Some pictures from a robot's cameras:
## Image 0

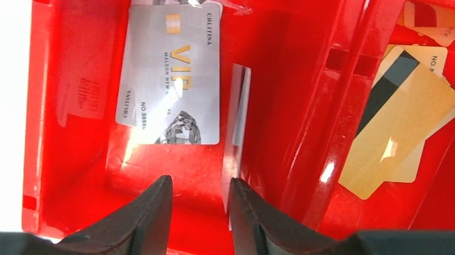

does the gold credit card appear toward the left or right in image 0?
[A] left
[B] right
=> B
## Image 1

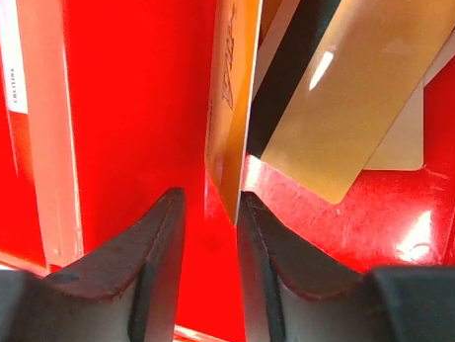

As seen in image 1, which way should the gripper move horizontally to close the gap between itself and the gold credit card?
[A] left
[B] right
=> B
